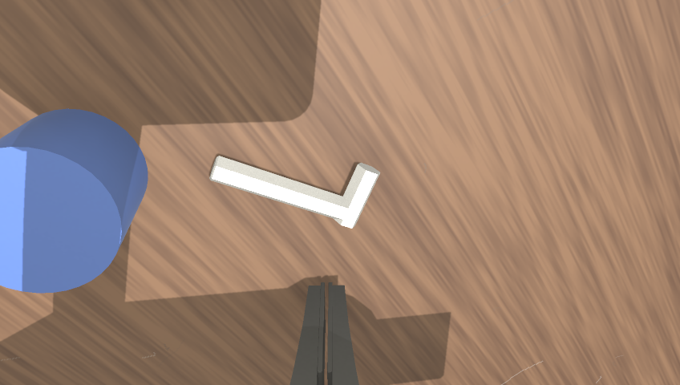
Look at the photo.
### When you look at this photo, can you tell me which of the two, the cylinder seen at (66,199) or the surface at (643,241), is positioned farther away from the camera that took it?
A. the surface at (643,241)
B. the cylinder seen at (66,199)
A

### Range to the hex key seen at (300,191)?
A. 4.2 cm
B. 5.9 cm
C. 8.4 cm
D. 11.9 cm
D

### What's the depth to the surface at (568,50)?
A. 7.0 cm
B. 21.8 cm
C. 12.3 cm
C

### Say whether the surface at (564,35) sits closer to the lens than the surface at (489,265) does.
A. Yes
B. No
A

